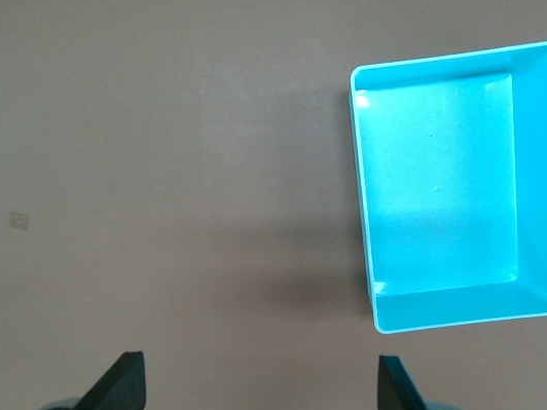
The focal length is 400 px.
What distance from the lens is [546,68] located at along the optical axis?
454 mm

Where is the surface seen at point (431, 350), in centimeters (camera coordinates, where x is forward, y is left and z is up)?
(58.0, -23.8, -22.1)

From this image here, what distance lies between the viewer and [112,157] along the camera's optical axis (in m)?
0.58

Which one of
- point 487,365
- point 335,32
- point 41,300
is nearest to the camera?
point 335,32

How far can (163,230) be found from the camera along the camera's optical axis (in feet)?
1.93

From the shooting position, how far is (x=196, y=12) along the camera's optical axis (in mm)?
547

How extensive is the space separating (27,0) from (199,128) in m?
0.29

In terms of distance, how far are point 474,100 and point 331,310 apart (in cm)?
35.8

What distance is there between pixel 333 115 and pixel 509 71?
0.24m

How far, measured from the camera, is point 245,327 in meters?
0.60

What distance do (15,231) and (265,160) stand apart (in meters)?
0.39

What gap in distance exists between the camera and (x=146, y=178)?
1.901ft

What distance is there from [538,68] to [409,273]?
1.012ft

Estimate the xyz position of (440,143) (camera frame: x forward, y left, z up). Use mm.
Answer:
(542, -231, 85)

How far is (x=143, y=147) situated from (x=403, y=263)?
0.41m

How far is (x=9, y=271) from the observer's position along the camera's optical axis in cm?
61.2

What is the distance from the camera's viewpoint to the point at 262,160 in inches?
22.24

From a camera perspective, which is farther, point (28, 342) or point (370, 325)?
point (28, 342)

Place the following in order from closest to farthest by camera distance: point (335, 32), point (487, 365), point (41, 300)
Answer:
point (335, 32), point (487, 365), point (41, 300)

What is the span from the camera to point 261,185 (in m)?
0.57

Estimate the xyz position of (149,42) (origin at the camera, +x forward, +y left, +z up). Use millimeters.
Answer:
(556, 168, 221)

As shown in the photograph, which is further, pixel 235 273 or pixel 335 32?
pixel 235 273

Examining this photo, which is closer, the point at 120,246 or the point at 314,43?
the point at 314,43
